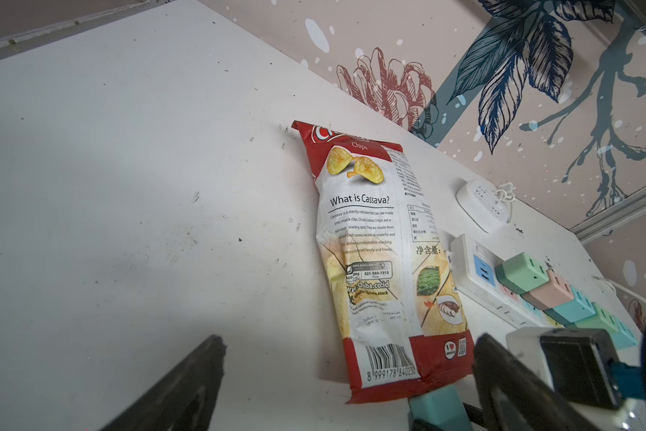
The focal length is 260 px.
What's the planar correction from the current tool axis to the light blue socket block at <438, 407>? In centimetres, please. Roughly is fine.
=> Aligning the claw with the light blue socket block at <438, 407> in the gripper's frame takes 7 cm to the right and 14 cm down.
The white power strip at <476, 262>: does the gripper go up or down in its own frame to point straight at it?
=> To aim directly at the white power strip at <476, 262>, the end effector must shift, in its own frame, down.
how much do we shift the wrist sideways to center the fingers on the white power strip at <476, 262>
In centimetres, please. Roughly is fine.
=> 18 cm to the right to line up with the white power strip at <476, 262>.
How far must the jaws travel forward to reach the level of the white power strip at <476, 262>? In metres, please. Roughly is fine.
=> 0.22 m forward.
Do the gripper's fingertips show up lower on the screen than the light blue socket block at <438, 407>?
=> No.
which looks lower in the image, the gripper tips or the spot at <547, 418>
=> In the image, the spot at <547, 418> appears lower than the gripper tips.
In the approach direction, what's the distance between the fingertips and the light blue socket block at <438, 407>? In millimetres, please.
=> Around 52 mm to go.
